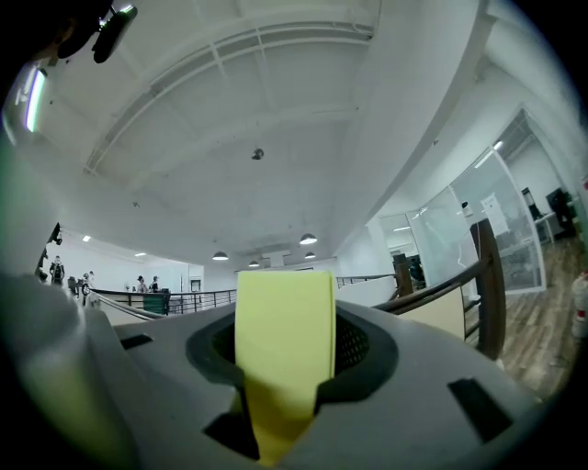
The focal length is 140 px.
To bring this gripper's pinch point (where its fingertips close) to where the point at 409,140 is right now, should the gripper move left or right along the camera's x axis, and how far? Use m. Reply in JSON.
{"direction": "right", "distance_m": 1.159}

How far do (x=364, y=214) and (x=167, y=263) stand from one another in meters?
7.099

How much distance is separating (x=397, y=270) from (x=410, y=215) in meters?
2.254

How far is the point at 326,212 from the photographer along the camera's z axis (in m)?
4.895

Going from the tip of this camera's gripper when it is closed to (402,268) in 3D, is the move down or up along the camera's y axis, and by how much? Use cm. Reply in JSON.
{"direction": "down", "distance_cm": 49.3}

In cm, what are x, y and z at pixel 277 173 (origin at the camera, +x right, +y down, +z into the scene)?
(-40.3, -132.0, 295.2)

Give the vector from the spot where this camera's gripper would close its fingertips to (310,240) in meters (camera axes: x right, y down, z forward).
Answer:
(0.437, 0.158, 3.805)

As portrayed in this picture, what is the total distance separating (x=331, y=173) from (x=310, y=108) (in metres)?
1.672

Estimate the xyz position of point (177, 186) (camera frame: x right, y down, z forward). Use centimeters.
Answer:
(-280.1, -109.8, 263.8)

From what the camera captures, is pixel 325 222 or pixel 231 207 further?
pixel 325 222

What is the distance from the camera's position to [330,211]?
16.074 feet

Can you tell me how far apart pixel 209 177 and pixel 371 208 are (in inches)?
131.63

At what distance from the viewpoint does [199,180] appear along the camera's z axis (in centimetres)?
266.2

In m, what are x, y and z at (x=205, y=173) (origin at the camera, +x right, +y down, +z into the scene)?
(-1.927, -1.265, 2.544)

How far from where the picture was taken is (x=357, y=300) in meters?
1.847

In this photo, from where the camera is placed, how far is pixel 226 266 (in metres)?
6.458

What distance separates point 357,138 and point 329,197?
2179mm

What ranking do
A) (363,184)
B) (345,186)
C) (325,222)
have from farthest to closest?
(325,222) → (345,186) → (363,184)

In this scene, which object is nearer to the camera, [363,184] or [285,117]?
[285,117]

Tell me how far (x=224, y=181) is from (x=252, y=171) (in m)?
0.718

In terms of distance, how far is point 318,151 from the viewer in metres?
2.527

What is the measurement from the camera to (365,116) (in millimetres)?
1555

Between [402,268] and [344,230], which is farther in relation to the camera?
[344,230]

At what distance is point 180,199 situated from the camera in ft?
9.961

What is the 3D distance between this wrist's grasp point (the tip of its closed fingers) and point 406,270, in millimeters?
2413

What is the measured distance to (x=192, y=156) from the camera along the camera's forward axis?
81.56 inches

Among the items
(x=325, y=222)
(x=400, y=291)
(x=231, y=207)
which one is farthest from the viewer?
(x=325, y=222)
